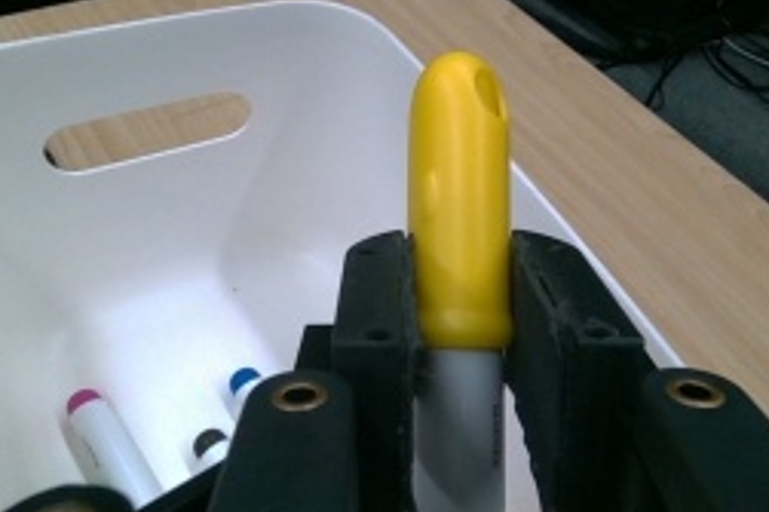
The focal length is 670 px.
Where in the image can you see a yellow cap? (461,200)
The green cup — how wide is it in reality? I can't spot any green cup.
